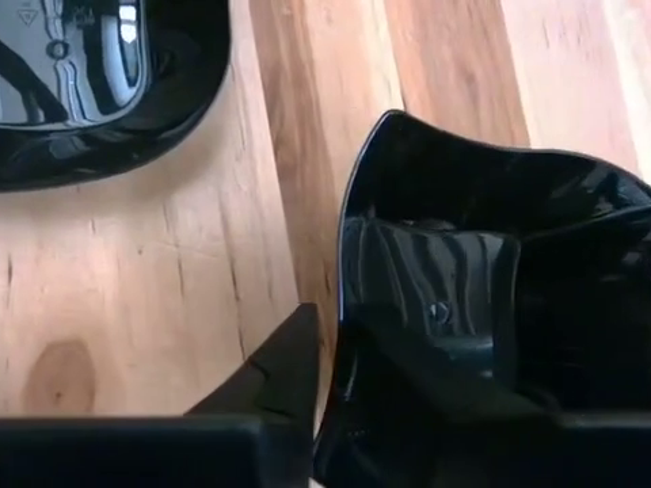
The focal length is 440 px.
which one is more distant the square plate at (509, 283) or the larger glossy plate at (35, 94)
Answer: The square plate
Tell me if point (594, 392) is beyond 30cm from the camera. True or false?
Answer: False
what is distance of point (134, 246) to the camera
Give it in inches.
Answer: About 4.6in
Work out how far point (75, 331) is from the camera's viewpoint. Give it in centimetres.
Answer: About 11.1cm
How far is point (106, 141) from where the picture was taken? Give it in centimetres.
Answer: About 10.7cm
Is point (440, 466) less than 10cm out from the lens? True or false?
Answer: True
